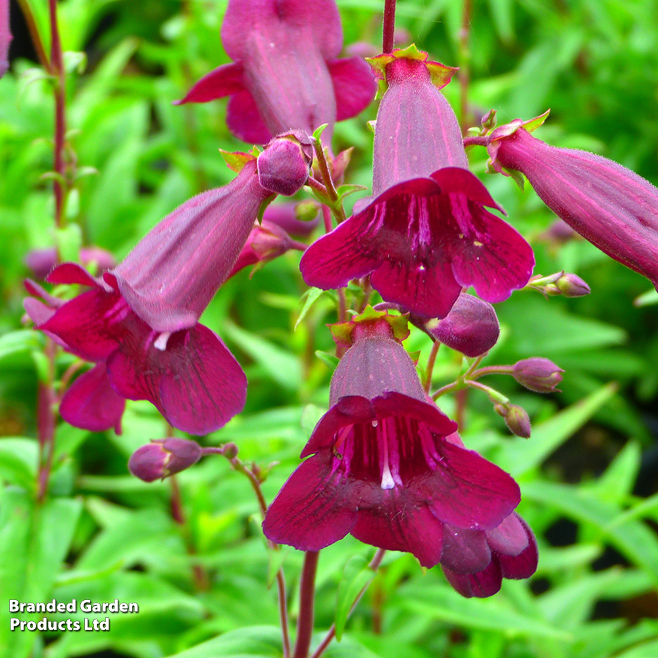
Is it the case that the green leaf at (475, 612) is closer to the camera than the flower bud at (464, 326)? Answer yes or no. No.
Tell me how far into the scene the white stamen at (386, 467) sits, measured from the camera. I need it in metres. Roughly 0.188 metres.
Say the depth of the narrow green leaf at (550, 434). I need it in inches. Roughly 12.7 inches.
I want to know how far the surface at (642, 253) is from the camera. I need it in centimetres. Roughly 18.5 centimetres.
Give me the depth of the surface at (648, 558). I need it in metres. Roughly 0.309 metres.
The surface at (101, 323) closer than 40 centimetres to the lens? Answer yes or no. Yes.
